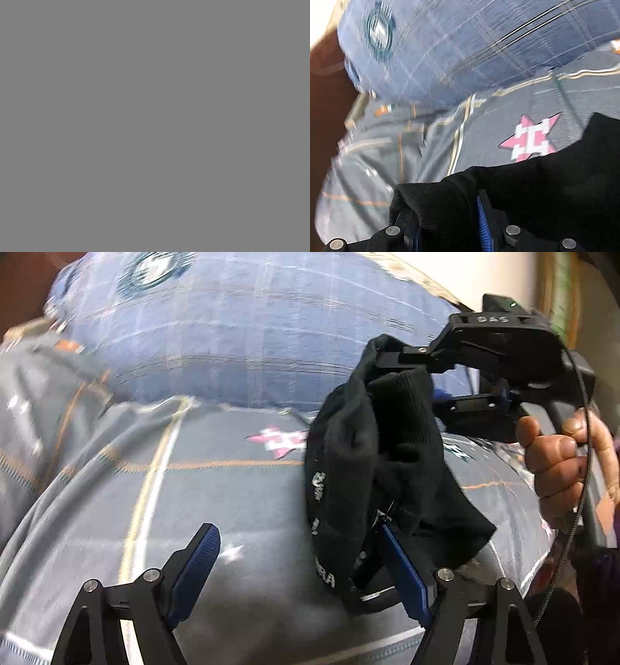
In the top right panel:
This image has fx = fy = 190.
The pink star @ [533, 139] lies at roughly 25.7 cm from the camera.
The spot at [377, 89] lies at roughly 55.6 cm from the camera.
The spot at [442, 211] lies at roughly 10.1 cm from the camera.
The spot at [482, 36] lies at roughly 34.1 cm from the camera.
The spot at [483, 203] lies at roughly 10.4 cm from the camera.
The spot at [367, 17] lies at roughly 40.6 cm from the camera.
